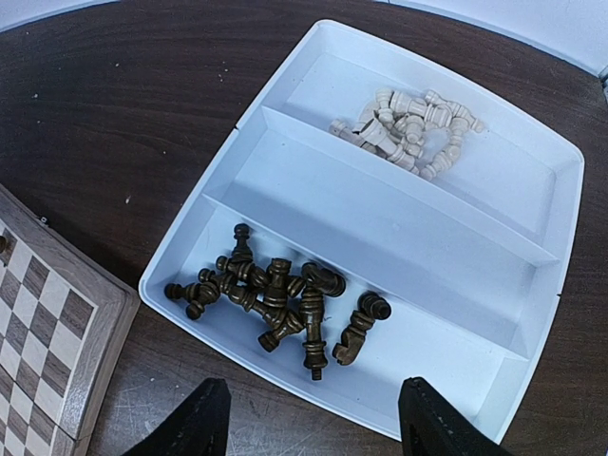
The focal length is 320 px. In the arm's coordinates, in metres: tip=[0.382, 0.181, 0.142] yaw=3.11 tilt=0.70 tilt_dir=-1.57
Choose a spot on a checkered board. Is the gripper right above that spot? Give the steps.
Checkered board: pixel (45, 313)
Spot straight below the gripper: (318, 357)
Offset right in the picture: about -0.228 m
Offset up in the picture: about 0.016 m
Picture right, in the arm's axes = (cos(yaw), sin(yaw)) = (cos(3.11), sin(3.11)) = (-1.000, 0.032)
Picture up, in the arm's axes = (-sin(yaw), cos(yaw)) = (-0.032, -1.000)
Move = offset right * picture right + offset up * picture up = -0.228 * (-1.000, 0.032) + 0.016 * (-0.032, -1.000) = (0.227, -0.023) m
Goal = tip + move = (0.382, 0.181) + (0.227, -0.023) = (0.609, 0.158) m
Distance to move = sqrt(0.227^2 + (-0.023)^2) = 0.228 m
Lined up (within 0.02 m)? 0.228 >= 0.02, so no
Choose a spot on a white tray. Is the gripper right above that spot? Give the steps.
White tray: pixel (465, 251)
Spot straight below the gripper: (318, 357)
Offset right in the picture: about 0.116 m
Offset up in the picture: about 0.072 m
Picture right, in the arm's axes = (cos(yaw), sin(yaw)) = (cos(3.11), sin(3.11)) = (-1.000, 0.032)
Picture up, in the arm's axes = (-sin(yaw), cos(yaw)) = (-0.032, -1.000)
Move = offset right * picture right + offset up * picture up = 0.116 * (-1.000, 0.032) + 0.072 * (-0.032, -1.000) = (-0.118, -0.068) m
Goal = tip + move = (0.382, 0.181) + (-0.118, -0.068) = (0.264, 0.113) m
Distance to move = sqrt((-0.118)^2 + (-0.068)^2) = 0.136 m
Lined up (within 0.02 m)? 0.136 >= 0.02, so no
